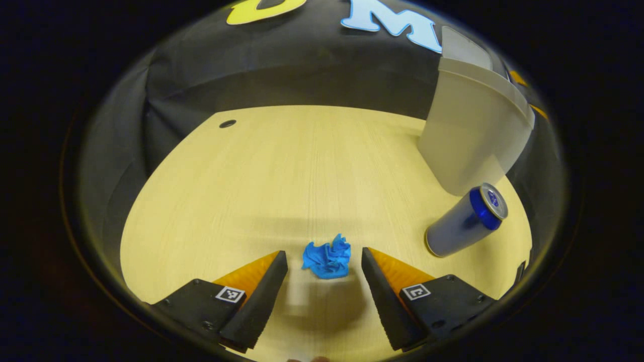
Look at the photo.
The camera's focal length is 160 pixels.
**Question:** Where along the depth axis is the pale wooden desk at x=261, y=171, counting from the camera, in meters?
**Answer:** 0.270

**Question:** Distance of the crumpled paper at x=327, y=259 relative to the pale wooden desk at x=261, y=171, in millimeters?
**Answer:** 199

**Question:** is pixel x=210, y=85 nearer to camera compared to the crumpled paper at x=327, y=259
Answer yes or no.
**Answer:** No

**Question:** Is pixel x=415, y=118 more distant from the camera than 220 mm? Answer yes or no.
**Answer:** Yes

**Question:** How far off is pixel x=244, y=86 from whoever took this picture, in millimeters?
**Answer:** 407

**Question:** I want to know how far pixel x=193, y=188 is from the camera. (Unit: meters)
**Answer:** 0.230

